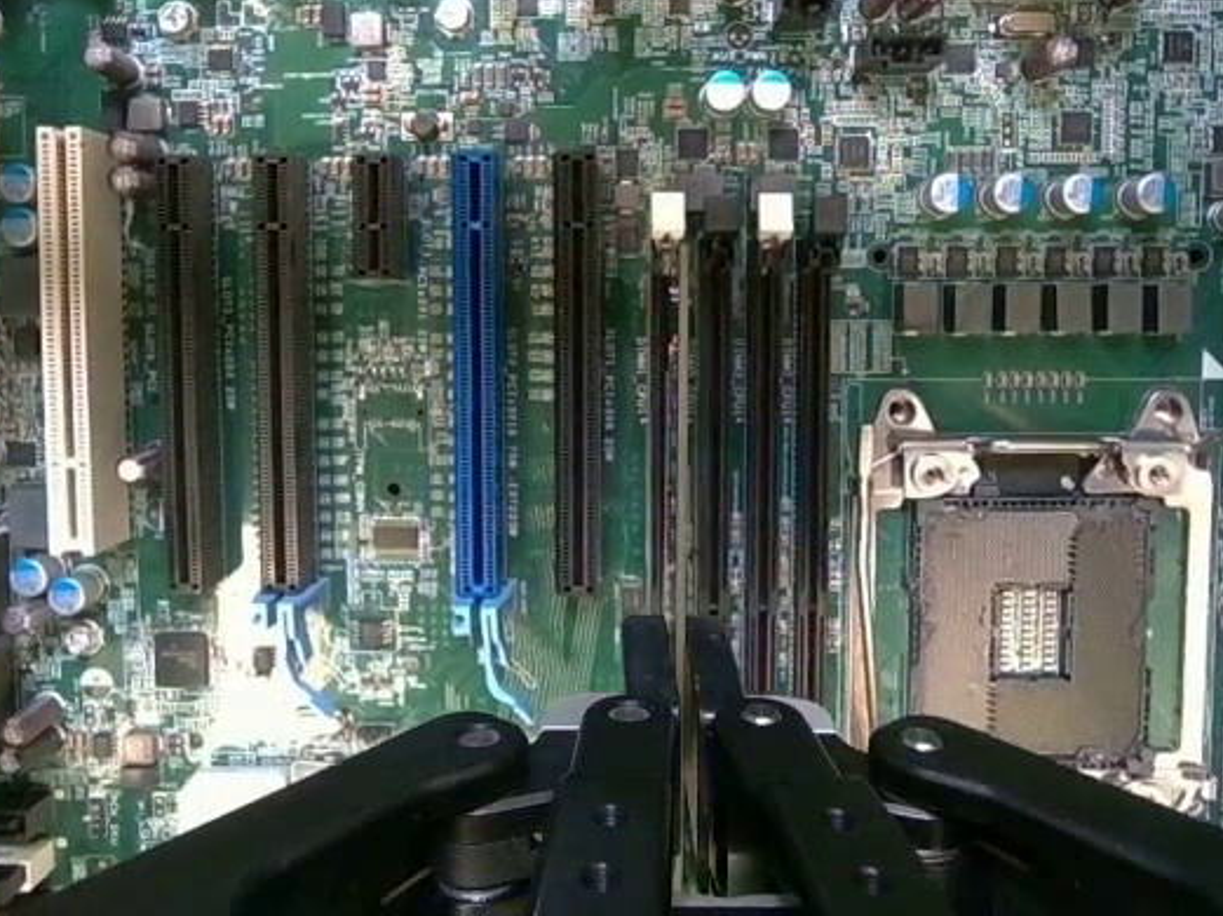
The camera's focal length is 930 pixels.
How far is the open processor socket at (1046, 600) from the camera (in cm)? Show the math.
Actual span ~ 7.6 cm
Edges: (857, 600), (1210, 600)
Span in the image = 1210 - 857 = 353 px
Distance from the camera = focal length * actual span / span in the image = 930 * 7.6 / 353 = 20.0 cm
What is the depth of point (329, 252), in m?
0.196
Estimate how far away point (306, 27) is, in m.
0.193
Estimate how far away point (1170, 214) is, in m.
0.191
